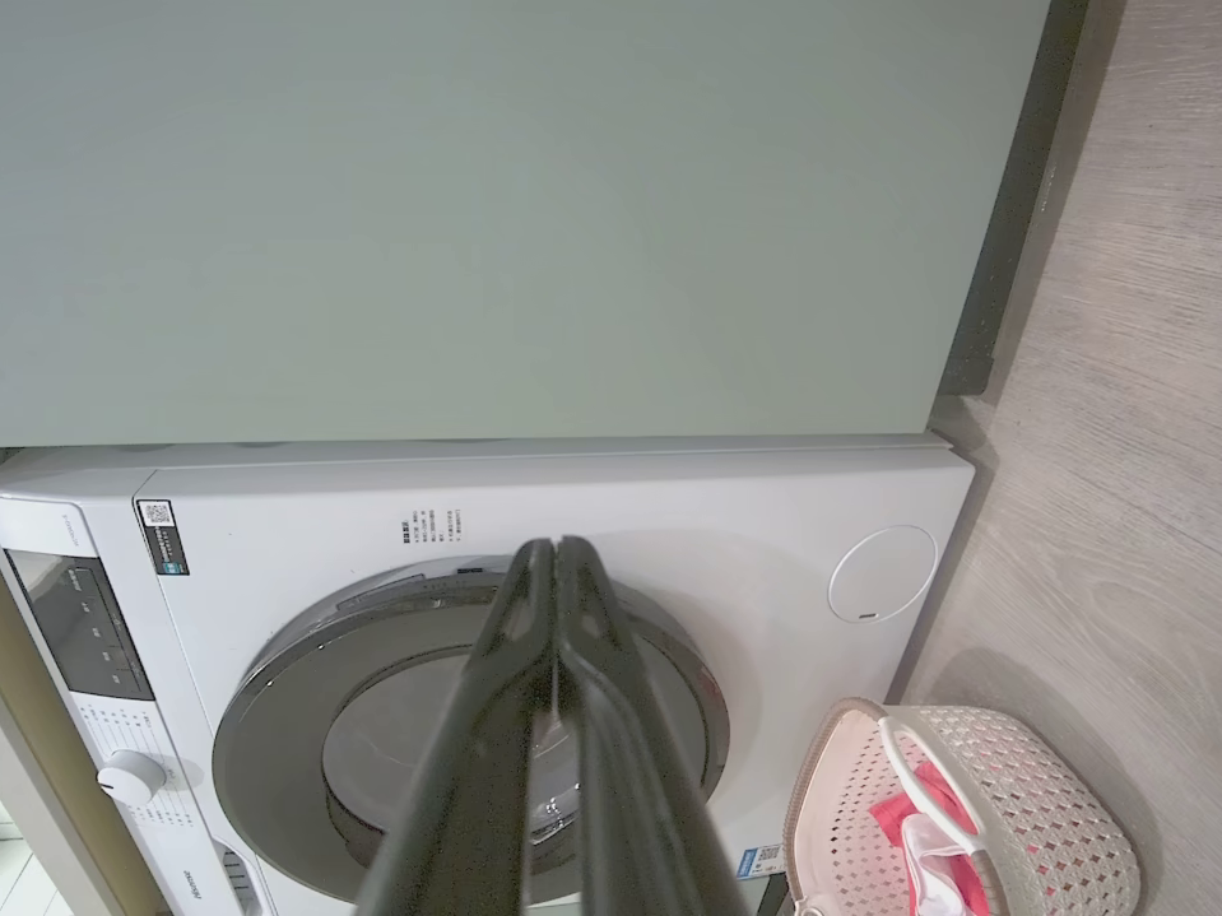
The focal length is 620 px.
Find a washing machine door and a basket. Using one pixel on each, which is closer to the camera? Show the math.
Washing machine door: at (274, 717), depth ≈ 54.5 cm
Basket: at (1050, 827), depth ≈ 44.4 cm
Compare the depths: 44.4 < 54.5
Closer to the camera: basket
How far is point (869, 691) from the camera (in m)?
0.694
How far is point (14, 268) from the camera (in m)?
0.393
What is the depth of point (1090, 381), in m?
0.491
